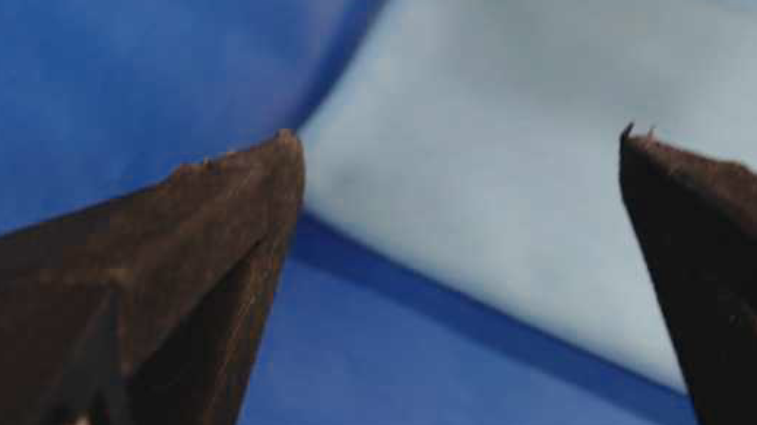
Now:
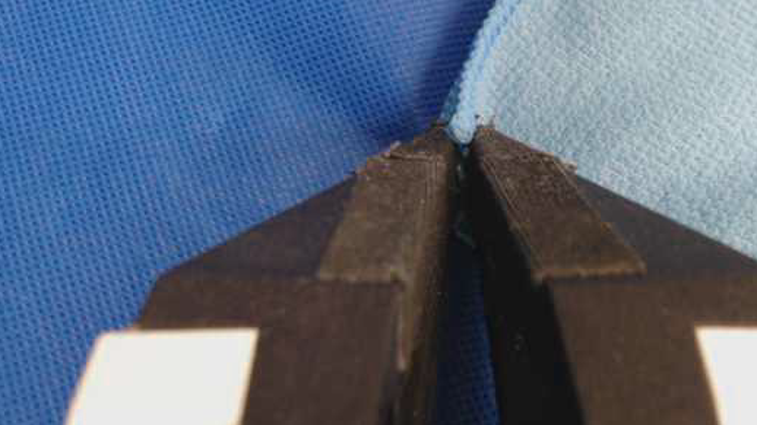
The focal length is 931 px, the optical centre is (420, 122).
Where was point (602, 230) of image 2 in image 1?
on the gripper
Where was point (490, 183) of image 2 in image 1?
on the gripper
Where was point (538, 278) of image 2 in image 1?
on the gripper
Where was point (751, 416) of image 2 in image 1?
on the gripper
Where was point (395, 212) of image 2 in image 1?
on the gripper
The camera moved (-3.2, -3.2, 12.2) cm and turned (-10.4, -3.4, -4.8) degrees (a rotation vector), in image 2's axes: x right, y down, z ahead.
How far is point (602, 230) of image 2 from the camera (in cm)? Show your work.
Match in image 1: it moves with the camera, so can't triangulate
Estimated depth: about 10.5 cm
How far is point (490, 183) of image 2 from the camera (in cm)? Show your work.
Match in image 1: it moves with the camera, so can't triangulate
Estimated depth: about 12.6 cm
